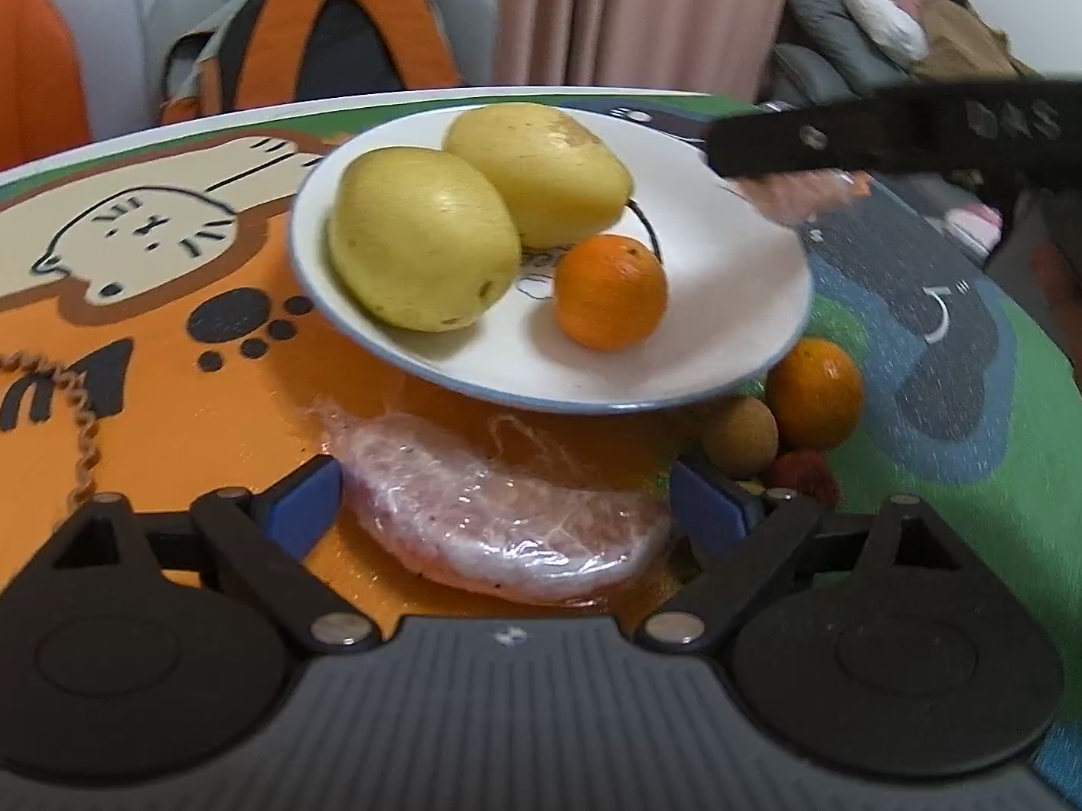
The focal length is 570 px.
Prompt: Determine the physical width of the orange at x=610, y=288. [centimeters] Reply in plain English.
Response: 4.0 centimeters or so.

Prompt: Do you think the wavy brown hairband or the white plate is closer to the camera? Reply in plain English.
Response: It looks like the wavy brown hairband is nearer.

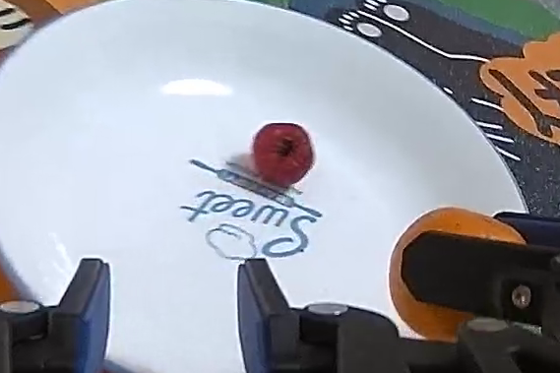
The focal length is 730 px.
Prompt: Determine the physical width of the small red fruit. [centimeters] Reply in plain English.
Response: 2.4 centimeters or so.

